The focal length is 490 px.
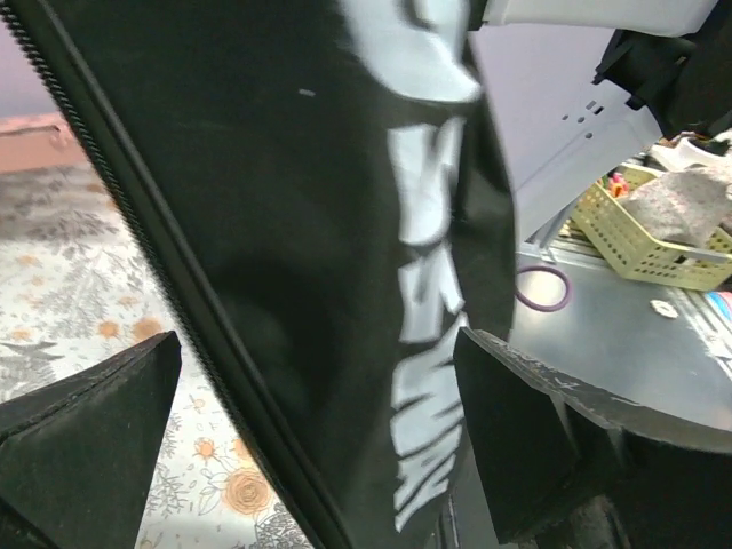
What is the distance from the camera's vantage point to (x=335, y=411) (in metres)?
0.152

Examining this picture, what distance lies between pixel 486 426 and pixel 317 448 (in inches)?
2.19

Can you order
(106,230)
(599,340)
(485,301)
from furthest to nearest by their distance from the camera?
(599,340), (106,230), (485,301)

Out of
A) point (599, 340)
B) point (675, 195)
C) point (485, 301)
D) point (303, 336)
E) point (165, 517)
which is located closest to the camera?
point (303, 336)

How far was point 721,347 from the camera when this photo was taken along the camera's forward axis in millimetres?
775

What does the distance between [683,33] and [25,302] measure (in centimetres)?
63.0

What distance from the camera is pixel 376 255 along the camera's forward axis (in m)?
0.136

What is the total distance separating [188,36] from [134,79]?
1.5 cm

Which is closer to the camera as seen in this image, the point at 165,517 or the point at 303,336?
the point at 303,336

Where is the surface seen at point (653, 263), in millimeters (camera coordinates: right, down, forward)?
(462, -17, 833)

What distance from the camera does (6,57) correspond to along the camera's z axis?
0.654 m

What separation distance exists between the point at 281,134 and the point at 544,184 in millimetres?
375

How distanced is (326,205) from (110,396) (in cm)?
6.7

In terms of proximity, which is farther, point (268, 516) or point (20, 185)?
point (20, 185)

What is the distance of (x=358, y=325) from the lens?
0.470 feet

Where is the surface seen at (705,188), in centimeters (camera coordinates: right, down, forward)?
(52.2, -13.3, 80.4)

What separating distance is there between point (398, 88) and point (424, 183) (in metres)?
0.028

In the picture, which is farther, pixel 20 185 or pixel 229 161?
pixel 20 185

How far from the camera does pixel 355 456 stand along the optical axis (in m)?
0.169

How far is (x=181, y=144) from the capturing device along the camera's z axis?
108 millimetres

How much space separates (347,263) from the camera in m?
0.133

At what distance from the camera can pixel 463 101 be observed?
0.139 metres

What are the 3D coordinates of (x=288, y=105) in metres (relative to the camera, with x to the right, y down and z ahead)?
(-0.018, -0.039, 0.114)
